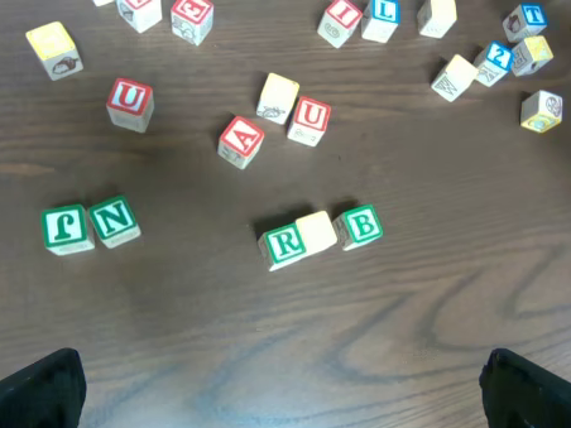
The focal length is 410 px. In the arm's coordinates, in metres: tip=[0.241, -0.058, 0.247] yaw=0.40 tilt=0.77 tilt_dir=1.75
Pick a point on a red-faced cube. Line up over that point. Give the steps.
Red-faced cube: pixel (129, 105)
Where the gripper would land: (210, 355)
Gap right in the picture ~ -0.081 m
Gap up in the picture ~ 0.199 m
Picture right, in the arm's axes = (cos(yaw), sin(yaw)) = (cos(0.40), sin(0.40)) = (0.921, 0.389)
Picture up, in the arm's axes = (-sin(yaw), cos(yaw)) = (-0.389, 0.921)
Move = gap right * picture right + gap up * picture up = -0.081 * (0.921, 0.389) + 0.199 * (-0.389, 0.921) = (-0.152, 0.152) m
Goal = tip + move = (0.241, -0.058) + (-0.152, 0.152) = (0.089, 0.094) m
Distance to move = sqrt((-0.152)**2 + 0.152**2) = 0.215 m
Already lined up (within 0.02 m)? 0.215 >= 0.02, so no
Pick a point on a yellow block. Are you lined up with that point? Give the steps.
Yellow block: pixel (51, 39)
Where the gripper would land: (210, 355)
Gap right in the picture ~ -0.151 m
Gap up in the picture ~ 0.253 m
Picture right, in the arm's axes = (cos(yaw), sin(yaw)) = (cos(0.40), sin(0.40)) = (0.921, 0.389)
Picture up, in the arm's axes = (-sin(yaw), cos(yaw)) = (-0.389, 0.921)
Move = gap right * picture right + gap up * picture up = -0.151 * (0.921, 0.389) + 0.253 * (-0.389, 0.921) = (-0.237, 0.174) m
Goal = tip + move = (0.241, -0.058) + (-0.237, 0.174) = (0.004, 0.116) m
Distance to move = sqrt((-0.237)**2 + 0.174**2) = 0.294 m
Lined up (within 0.02 m)? 0.294 >= 0.02, so no
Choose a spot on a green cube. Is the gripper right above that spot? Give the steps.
Green cube: pixel (118, 229)
Where the gripper would land: (210, 355)
Gap right in the picture ~ -0.078 m
Gap up in the picture ~ 0.094 m
Picture right, in the arm's axes = (cos(yaw), sin(yaw)) = (cos(0.40), sin(0.40)) = (0.921, 0.389)
Picture up, in the arm's axes = (-sin(yaw), cos(yaw)) = (-0.389, 0.921)
Move = gap right * picture right + gap up * picture up = -0.078 * (0.921, 0.389) + 0.094 * (-0.389, 0.921) = (-0.108, 0.056) m
Goal = tip + move = (0.241, -0.058) + (-0.108, 0.056) = (0.133, -0.002) m
Distance to move = sqrt((-0.108)**2 + 0.056**2) = 0.122 m
Lined up (within 0.02 m)? 0.122 >= 0.02, so no
